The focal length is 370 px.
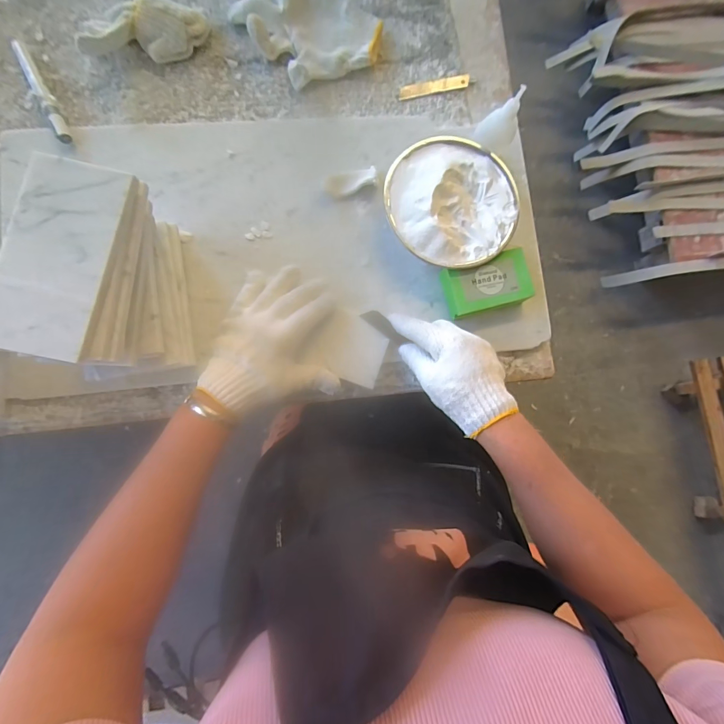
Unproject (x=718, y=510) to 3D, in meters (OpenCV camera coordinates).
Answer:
(1.283, 0.535, 1.332)

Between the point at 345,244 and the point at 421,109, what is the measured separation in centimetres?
20.8

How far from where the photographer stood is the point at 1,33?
1.413ft

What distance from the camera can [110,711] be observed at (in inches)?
9.29

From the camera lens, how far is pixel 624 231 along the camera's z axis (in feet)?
4.257

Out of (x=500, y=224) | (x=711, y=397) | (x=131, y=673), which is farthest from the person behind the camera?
(x=711, y=397)

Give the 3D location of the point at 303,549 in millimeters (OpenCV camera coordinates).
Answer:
(-39, 124, 244)

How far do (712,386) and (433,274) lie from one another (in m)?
1.469

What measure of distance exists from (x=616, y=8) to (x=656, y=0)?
0.106 m

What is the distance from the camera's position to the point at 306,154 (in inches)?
17.28

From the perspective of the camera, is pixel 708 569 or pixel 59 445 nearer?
pixel 59 445

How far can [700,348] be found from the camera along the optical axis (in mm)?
1373

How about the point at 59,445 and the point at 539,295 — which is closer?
the point at 539,295

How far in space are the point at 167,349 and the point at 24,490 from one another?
110.9cm

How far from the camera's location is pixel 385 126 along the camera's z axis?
452 mm

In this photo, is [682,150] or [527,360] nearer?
[527,360]

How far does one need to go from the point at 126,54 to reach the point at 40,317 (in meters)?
0.376

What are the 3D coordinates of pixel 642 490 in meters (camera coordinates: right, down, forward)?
(1.035, 0.473, 1.369)

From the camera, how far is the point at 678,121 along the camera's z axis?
1.158 meters

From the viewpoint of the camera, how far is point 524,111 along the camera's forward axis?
4.458 ft

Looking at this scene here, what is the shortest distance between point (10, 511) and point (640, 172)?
7.116 ft

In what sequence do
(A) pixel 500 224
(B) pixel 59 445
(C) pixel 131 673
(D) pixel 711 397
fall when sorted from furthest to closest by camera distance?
1. (D) pixel 711 397
2. (B) pixel 59 445
3. (A) pixel 500 224
4. (C) pixel 131 673

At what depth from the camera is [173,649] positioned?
41.5cm
